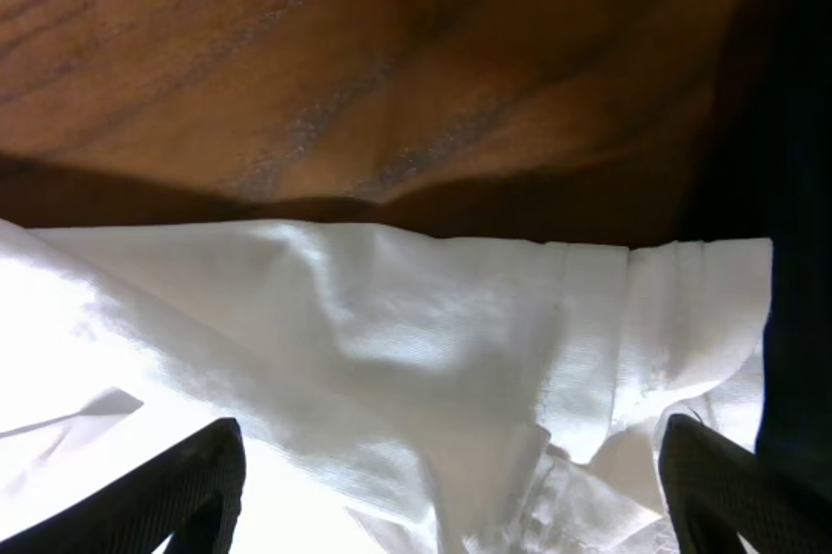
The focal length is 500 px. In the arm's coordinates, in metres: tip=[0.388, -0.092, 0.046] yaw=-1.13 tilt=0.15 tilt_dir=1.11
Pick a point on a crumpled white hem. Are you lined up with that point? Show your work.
Crumpled white hem: at (421, 354)
Going straight down, the gripper lands at: (463, 360)
Gap right in the picture: about -0.012 m
Gap up in the picture: about 0.001 m
Picture right, in the arm's axes = (cos(yaw), sin(yaw)) = (cos(-1.13), sin(-1.13)) = (0.427, -0.904)
Picture up, in the arm's axes = (-sin(yaw), cos(yaw)) = (0.904, 0.427)
Move = gap right * picture right + gap up * picture up = -0.012 * (0.427, -0.904) + 0.001 * (0.904, 0.427) = (-0.004, 0.011) m
New position = tip + move = (0.388, -0.092) + (-0.004, 0.011) = (0.384, -0.081) m
Distance to move = sqrt((-0.004)^2 + 0.011^2) = 0.012 m
Lined up (within 0.02 m)? 0.012 < 0.02, so yes
